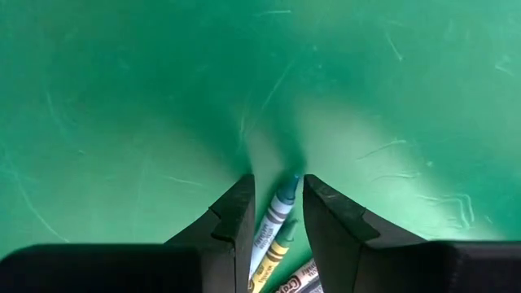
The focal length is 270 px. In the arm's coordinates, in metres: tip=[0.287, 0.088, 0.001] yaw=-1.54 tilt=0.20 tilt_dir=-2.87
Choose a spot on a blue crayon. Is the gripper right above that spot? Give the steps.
Blue crayon: at (277, 213)
Spot straight below the gripper: (285, 188)
Offset right in the picture ≈ -0.003 m
Offset up in the picture ≈ -0.011 m
Picture right, in the arm's axes = (cos(yaw), sin(yaw)) = (cos(-1.54), sin(-1.54)) = (0.031, -1.000)
Picture up, in the arm's axes = (-sin(yaw), cos(yaw)) = (1.000, 0.031)
Move = offset right × picture right + offset up × picture up = -0.003 × (0.031, -1.000) + (-0.011) × (1.000, 0.031) = (-0.011, 0.003) m
New position = tip + move = (0.287, 0.088) + (-0.011, 0.003) = (0.276, 0.091) m
Distance to move = √((-0.011)² + 0.003²) = 0.011 m
Lined up (within 0.02 m)? 0.011 < 0.02, so yes
